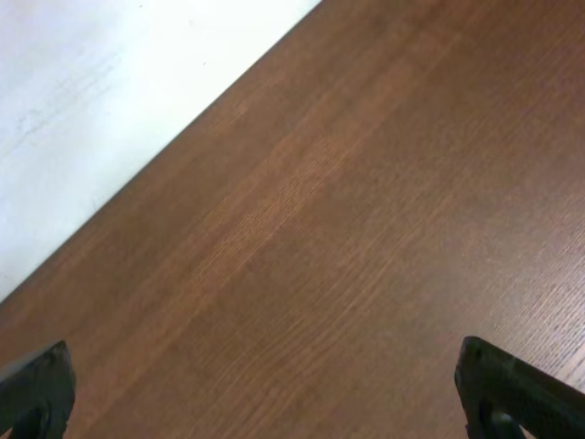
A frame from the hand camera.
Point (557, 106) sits 15 in from the camera.
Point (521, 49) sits 16 in from the camera.
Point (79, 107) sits 12 in from the camera.
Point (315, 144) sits 15 in from the camera.
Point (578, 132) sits 15 in from the camera.
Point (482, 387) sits 3 in from the camera.
